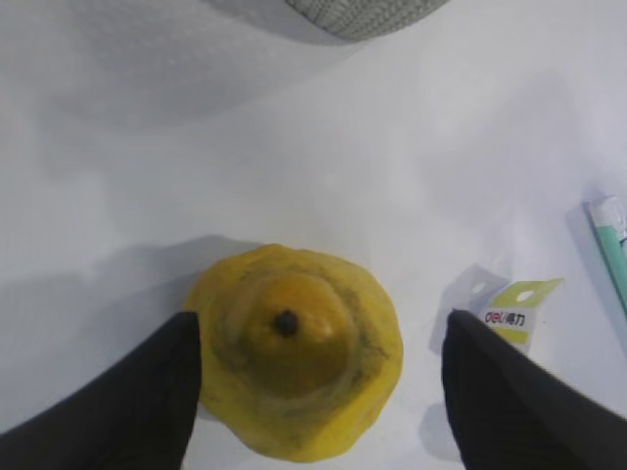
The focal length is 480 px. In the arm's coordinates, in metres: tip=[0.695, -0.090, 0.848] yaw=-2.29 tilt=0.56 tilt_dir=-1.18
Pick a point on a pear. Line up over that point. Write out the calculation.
Pear: pixel (295, 353)
Going straight down, the gripper lands at: (323, 345)
Gap right in the image ≈ -0.009 m
Gap up in the image ≈ -0.001 m
Image right, in the arm's axes = (cos(yaw), sin(yaw)) = (cos(-2.29), sin(-2.29)) = (-0.659, -0.752)
Image up, in the arm's axes = (-sin(yaw), cos(yaw)) = (0.752, -0.659)
Move = gap right · image right + gap up · image up = -0.009 · (-0.659, -0.752) + (-0.001) · (0.752, -0.659) = (0.005, 0.007) m
New position = tip + move = (0.695, -0.090) + (0.005, 0.007) = (0.700, -0.083) m
Distance to move = √(0.005² + 0.007²) = 0.009 m
Lined up before the move (within 0.02 m)? 0.009 < 0.02, so yes
